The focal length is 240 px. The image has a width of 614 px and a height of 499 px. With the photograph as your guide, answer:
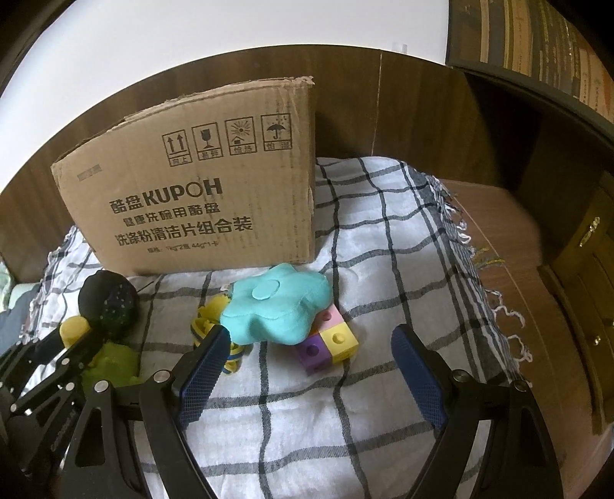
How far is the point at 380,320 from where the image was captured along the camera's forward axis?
0.173 meters

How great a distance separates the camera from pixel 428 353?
81mm

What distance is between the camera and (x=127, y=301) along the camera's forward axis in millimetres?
152

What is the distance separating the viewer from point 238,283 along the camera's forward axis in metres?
0.173

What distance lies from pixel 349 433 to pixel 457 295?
14.5cm

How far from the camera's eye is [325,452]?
0.364 feet

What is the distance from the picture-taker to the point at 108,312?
134mm

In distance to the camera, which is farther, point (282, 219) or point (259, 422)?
point (282, 219)

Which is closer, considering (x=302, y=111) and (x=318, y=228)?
(x=302, y=111)

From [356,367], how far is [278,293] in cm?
7.5

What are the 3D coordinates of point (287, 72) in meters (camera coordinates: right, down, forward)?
(-0.028, -0.249, 0.231)

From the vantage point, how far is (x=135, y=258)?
182 mm

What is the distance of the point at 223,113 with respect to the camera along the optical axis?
10.8cm

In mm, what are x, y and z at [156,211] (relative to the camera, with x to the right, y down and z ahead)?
(-116, -40, 149)

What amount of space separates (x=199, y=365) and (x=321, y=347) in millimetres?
88

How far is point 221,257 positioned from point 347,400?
150mm

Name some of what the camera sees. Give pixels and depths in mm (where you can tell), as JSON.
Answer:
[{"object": "teal flower cushion", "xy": [276, 308], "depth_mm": 136}, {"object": "yellow-and-blue striped toy", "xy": [208, 326]}, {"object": "black speckled ball", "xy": [109, 303], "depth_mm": 135}, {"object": "dark cabinet", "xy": [587, 269]}, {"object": "brown side table", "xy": [499, 238], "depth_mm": 262}]

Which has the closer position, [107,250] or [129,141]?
[129,141]
